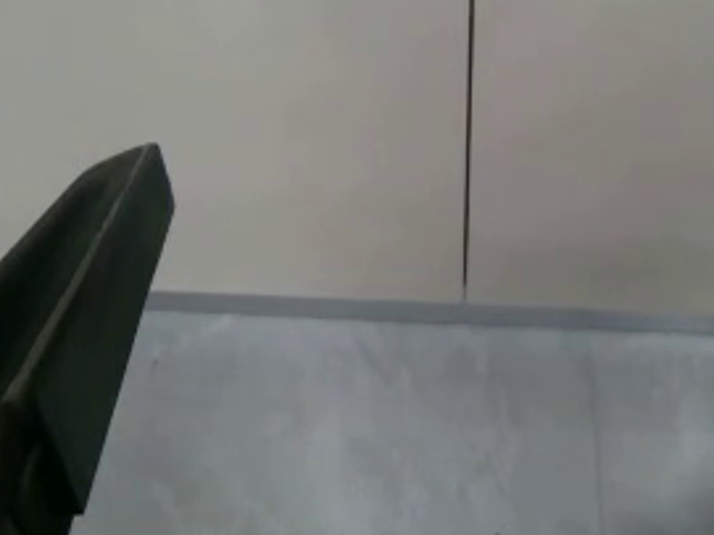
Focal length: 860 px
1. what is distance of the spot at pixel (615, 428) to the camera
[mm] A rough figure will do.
approximately 747 mm
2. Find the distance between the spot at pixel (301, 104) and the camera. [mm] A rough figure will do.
approximately 545 mm
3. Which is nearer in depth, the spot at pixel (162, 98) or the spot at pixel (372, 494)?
the spot at pixel (162, 98)
